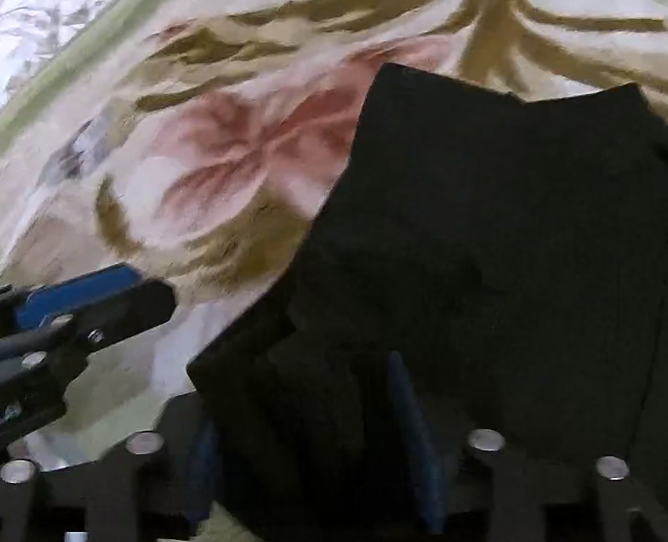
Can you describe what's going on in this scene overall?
A dark piece of fabric lies on a pale surface covered with a floral and leafy pattern. Black gripper parts with blue sections and metal fasteners reach in from the left and bottom of the view, close to the dark fabric.
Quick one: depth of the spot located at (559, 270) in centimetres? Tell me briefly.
The camera is 13.6 cm from the spot located at (559, 270).
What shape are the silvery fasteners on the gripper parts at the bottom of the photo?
They are round.
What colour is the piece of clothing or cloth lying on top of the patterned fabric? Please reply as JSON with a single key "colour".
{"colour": "black"}
